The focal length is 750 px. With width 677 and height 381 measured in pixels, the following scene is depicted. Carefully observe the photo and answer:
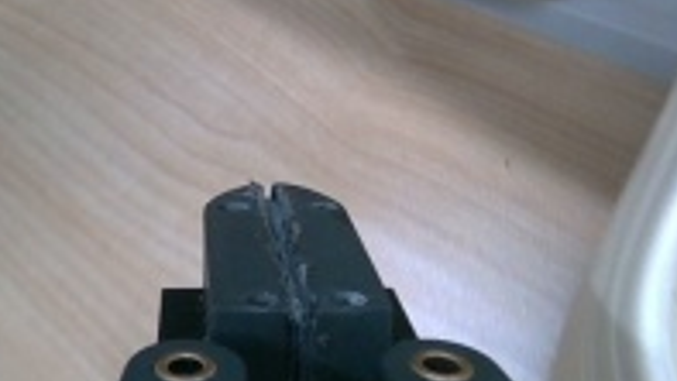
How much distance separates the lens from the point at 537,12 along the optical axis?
21.9 centimetres

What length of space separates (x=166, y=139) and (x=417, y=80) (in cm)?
7.6

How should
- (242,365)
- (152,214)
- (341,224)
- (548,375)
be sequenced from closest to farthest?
1. (242,365)
2. (341,224)
3. (548,375)
4. (152,214)

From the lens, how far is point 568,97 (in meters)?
0.21

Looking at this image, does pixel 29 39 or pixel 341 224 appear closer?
pixel 341 224

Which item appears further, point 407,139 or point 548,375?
point 407,139

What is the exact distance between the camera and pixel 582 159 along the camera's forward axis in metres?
0.20

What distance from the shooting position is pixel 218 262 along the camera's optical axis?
87 mm

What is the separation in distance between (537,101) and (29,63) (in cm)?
16.6

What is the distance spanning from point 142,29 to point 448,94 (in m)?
0.10

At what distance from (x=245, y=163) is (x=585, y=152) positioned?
0.292 feet

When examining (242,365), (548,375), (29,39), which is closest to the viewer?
(242,365)

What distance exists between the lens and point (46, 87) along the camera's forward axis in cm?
24.3

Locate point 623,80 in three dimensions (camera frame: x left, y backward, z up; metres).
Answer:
(-0.073, -0.211, 0.029)

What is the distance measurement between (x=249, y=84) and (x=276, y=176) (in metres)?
0.04

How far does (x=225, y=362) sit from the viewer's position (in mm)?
71

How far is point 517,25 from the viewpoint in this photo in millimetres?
225

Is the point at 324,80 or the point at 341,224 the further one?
the point at 324,80

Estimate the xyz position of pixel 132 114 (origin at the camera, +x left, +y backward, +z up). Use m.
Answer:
(0.065, -0.230, 0.024)

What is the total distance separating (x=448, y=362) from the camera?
0.08 m

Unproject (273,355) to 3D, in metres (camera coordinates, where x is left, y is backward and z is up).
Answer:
(0.007, -0.079, -0.017)

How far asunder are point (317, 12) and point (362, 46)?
0.070 ft

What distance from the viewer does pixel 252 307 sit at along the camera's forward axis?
0.08 metres
